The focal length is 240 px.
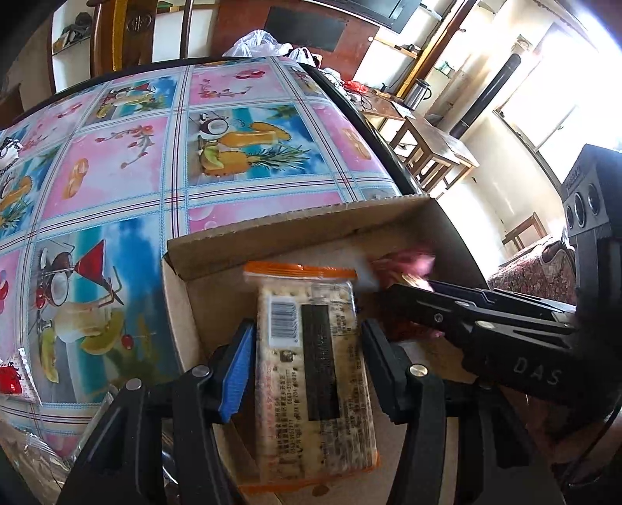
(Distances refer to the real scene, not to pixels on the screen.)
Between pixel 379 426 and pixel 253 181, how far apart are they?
8.10 inches

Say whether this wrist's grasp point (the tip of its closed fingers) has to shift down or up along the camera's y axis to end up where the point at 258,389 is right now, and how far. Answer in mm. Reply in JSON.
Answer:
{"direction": "down", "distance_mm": 27}

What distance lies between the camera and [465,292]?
0.129m

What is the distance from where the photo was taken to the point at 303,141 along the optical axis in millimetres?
227

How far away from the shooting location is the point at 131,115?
0.603 feet

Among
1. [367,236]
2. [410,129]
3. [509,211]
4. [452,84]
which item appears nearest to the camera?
[367,236]

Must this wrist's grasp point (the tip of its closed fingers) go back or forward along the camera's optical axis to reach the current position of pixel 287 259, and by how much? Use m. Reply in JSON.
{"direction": "forward", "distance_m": 0.026}

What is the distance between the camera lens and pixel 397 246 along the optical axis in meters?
0.191

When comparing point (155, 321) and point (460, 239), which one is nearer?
point (155, 321)

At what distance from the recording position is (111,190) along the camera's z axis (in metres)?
0.141

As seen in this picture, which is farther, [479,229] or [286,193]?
[479,229]

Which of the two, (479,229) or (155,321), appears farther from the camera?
(479,229)

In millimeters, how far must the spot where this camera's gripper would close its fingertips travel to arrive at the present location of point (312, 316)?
9

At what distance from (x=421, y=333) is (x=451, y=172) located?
1979mm

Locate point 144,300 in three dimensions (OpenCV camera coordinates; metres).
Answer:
(-0.102, 0.024, 0.121)

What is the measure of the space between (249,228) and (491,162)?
9.913ft

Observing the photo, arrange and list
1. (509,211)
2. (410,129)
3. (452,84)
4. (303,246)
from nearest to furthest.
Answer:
1. (303,246)
2. (410,129)
3. (452,84)
4. (509,211)

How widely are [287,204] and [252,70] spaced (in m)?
0.282

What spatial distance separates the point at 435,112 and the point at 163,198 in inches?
108.82

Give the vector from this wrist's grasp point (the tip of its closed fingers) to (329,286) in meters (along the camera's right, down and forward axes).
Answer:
(0.011, -0.021, 0.003)

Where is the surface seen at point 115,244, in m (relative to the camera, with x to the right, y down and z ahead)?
(-0.136, -0.012, 0.127)

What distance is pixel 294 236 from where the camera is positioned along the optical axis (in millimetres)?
145

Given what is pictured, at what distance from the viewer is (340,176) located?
217mm

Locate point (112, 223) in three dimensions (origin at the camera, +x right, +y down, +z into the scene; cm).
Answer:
(-14.6, -2.8, 13.2)

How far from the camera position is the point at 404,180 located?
25.5cm

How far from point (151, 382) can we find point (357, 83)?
205.5 cm

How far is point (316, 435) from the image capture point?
96 mm
